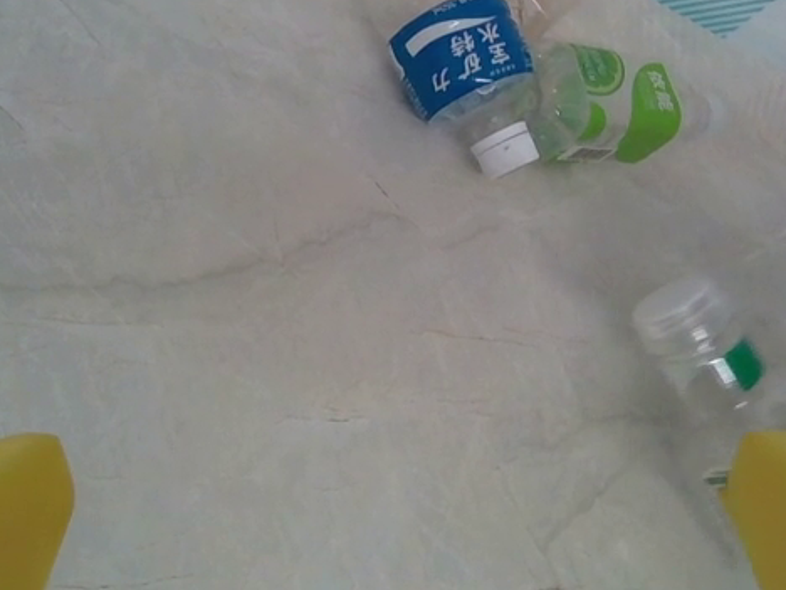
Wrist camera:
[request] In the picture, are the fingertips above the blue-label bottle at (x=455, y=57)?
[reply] No.
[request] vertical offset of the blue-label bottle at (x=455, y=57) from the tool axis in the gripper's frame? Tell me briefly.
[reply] You need 0.2 centimeters up.
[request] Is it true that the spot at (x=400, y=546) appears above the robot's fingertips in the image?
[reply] No.
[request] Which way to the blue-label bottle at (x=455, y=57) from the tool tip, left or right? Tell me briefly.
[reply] Right.
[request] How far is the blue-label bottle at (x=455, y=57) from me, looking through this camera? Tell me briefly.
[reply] That's 32.1 centimeters.
